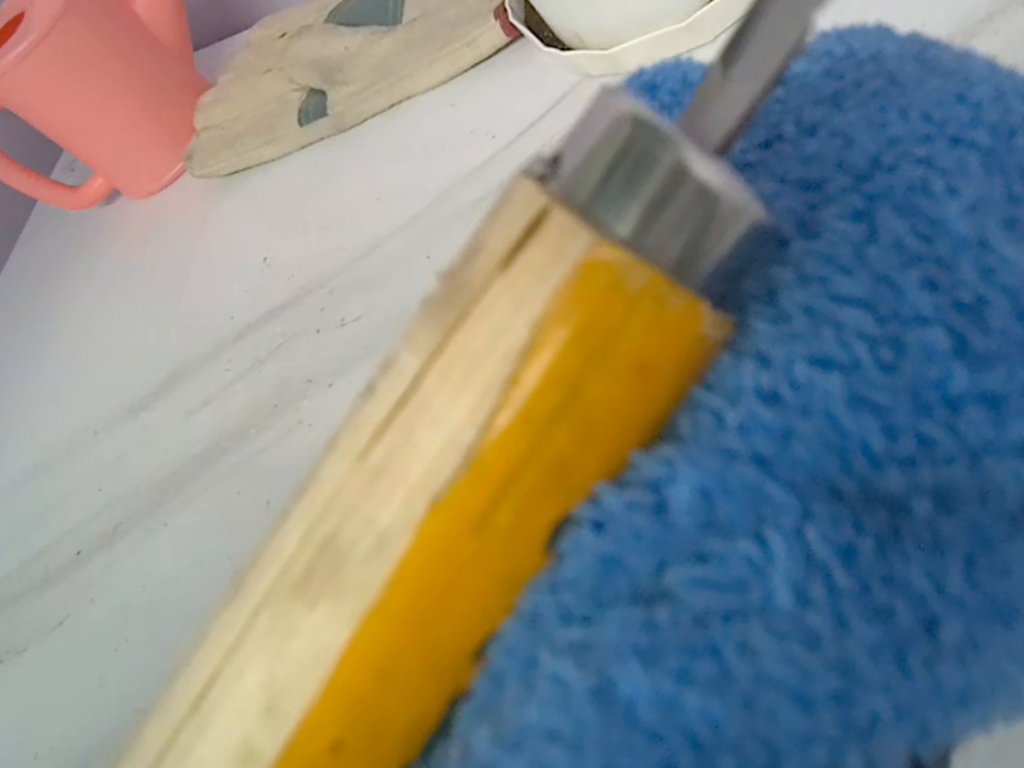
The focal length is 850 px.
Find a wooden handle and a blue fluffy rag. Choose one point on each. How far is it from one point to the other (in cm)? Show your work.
Wooden handle: pixel (547, 364), depth ≈ 5.6 cm
Blue fluffy rag: pixel (933, 463), depth ≈ 5.8 cm
Offset across the image ≈ 2.7 cm
Depth offset = 5.8 − 5.6 = 0.2 cm
Distance = √(offset across the image² + depth offset²) = √(2.7² + 0.2²) = 2.7 cm
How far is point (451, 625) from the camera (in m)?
0.057
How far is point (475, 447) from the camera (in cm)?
5.6
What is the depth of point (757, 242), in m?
0.064
